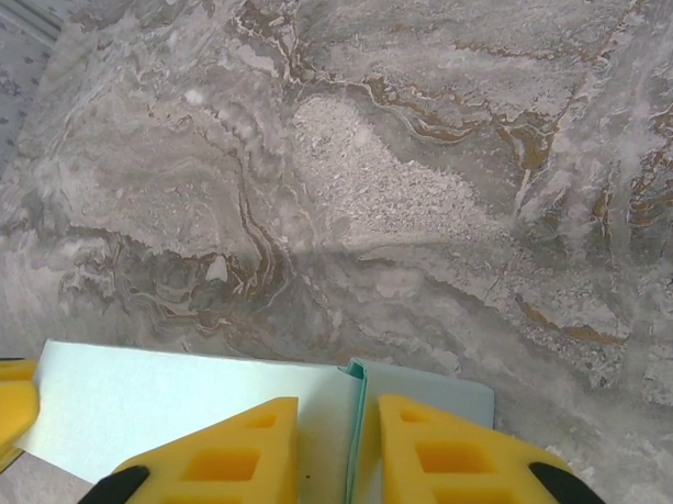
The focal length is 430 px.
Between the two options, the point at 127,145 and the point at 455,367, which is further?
the point at 127,145

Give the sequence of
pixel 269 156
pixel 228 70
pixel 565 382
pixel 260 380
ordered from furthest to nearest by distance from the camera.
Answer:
pixel 228 70 → pixel 269 156 → pixel 565 382 → pixel 260 380

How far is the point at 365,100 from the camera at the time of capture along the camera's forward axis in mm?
258

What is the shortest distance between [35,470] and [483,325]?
366 mm

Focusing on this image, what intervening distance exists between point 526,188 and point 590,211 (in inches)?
1.08

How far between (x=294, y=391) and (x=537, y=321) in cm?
11.4

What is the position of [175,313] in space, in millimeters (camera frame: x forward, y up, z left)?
(297, -43, 112)

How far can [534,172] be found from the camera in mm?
187

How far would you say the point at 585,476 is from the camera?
5.70 inches

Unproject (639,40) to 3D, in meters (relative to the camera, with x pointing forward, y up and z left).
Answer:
(0.180, 0.089, -0.127)

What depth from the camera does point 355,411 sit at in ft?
0.293

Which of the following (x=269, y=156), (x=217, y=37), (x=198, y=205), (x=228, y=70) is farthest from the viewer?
(x=217, y=37)

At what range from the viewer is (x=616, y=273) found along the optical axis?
0.158 metres

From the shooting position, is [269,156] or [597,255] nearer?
[597,255]

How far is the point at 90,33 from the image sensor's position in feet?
1.958

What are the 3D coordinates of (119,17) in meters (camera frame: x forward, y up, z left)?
(0.550, 0.304, 0.281)

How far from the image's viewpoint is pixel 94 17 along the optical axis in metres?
0.610

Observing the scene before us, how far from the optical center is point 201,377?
0.380 feet

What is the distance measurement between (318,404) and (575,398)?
110 millimetres

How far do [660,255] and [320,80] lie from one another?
21.9cm

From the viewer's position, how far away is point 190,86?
1.265ft

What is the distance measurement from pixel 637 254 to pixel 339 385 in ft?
0.429

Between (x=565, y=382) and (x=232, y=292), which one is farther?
(x=232, y=292)
